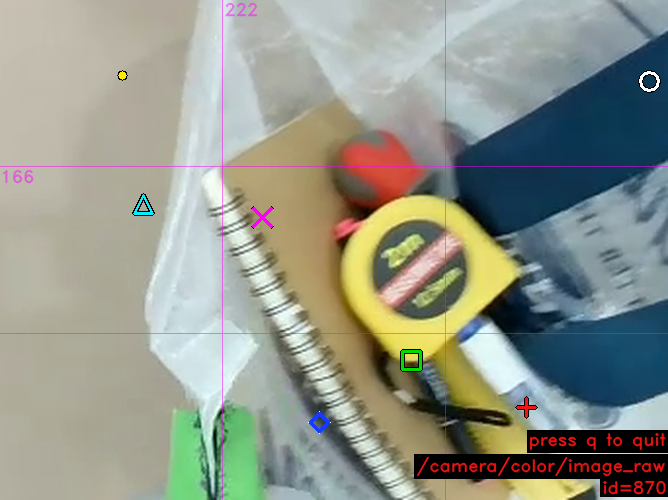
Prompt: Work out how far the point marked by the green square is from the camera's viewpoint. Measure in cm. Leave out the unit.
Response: 25.6

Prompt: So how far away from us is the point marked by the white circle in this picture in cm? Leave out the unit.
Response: 18.8

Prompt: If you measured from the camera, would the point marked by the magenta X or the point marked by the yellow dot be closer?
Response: point marked by the magenta X

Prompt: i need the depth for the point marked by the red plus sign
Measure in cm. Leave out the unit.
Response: 27.4

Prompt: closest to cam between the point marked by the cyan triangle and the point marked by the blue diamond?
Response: point marked by the blue diamond

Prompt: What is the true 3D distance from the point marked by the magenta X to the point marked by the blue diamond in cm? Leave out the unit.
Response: 7.6

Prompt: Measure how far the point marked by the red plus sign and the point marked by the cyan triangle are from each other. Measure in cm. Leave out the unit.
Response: 20.1

